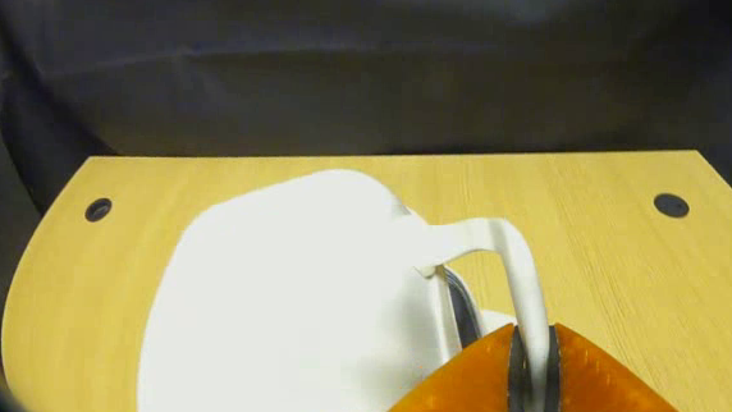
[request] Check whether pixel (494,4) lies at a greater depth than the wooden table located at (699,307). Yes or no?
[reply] Yes
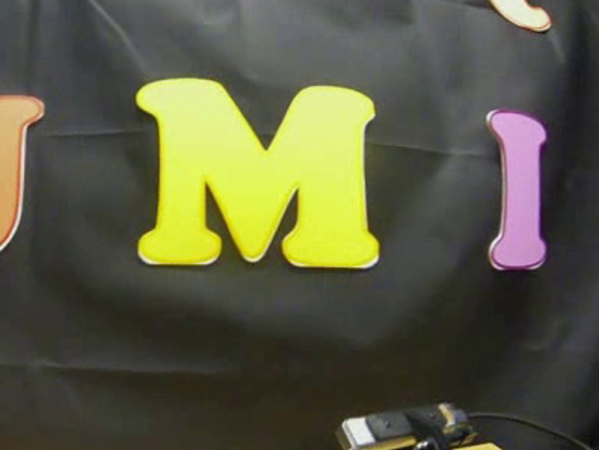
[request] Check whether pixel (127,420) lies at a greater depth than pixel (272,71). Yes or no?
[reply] No
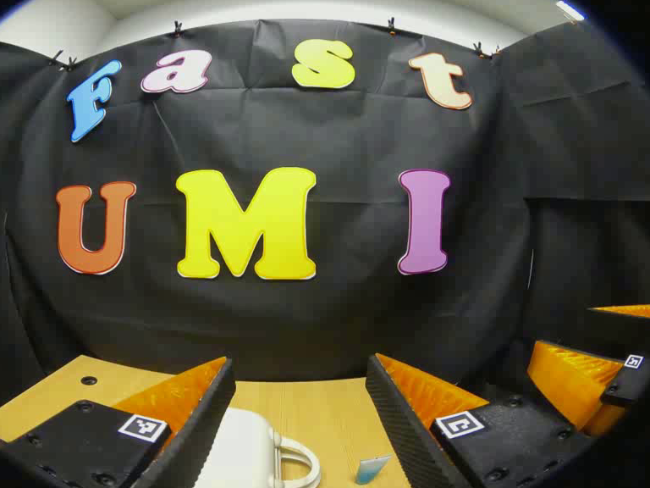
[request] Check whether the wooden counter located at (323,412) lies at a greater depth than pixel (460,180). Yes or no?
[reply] No
